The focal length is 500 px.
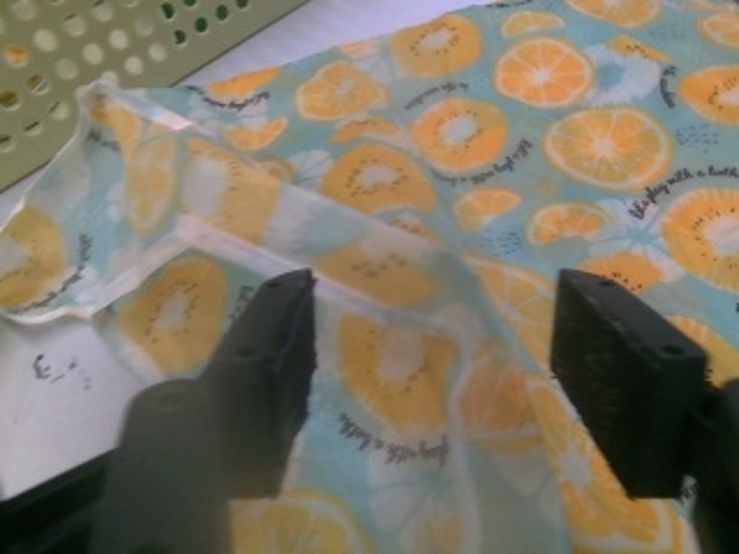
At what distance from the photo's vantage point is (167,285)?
19.8cm

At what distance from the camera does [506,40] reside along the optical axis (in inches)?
10.46

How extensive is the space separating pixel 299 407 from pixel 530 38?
10.02 inches

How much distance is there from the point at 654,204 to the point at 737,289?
1.80 inches

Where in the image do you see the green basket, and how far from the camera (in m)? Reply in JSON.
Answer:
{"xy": [40, 128], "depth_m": 0.261}

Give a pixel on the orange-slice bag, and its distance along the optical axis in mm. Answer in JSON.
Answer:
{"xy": [640, 174], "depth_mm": 209}

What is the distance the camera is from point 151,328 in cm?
19.4

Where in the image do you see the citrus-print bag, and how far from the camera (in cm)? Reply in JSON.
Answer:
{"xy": [594, 148], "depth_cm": 22.0}

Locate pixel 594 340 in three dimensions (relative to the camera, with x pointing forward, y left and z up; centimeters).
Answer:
(8.4, -3.9, -1.1)

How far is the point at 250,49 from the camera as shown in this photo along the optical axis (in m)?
0.31

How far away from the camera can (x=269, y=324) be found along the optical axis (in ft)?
0.27

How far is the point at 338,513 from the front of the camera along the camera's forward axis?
0.15m

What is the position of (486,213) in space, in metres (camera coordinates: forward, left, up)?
(0.211, -0.050, 0.027)

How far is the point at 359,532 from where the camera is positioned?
14.7 centimetres

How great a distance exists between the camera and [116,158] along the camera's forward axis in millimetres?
240

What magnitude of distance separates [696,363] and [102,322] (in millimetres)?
203

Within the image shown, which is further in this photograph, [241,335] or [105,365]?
[105,365]

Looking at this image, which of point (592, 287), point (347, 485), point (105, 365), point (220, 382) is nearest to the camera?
point (220, 382)

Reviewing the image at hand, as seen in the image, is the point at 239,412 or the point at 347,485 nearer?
the point at 239,412

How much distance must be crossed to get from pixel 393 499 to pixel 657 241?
5.45 inches
